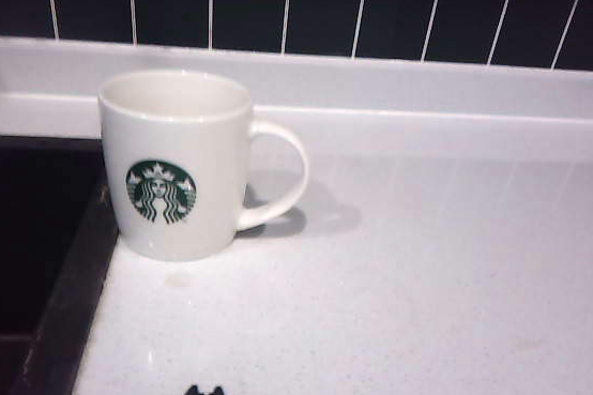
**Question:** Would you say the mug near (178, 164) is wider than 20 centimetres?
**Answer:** No.

